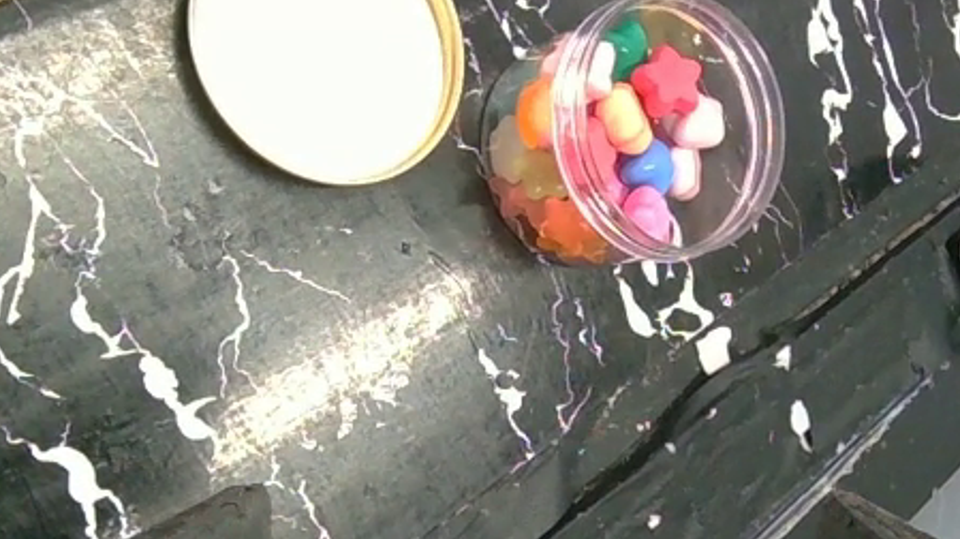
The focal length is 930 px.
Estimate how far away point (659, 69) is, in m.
0.301
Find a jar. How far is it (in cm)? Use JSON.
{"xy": [648, 197], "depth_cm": 30.9}
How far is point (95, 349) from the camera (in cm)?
25.6
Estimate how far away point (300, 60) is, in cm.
28.0
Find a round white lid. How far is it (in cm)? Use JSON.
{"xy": [321, 20], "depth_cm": 28.3}
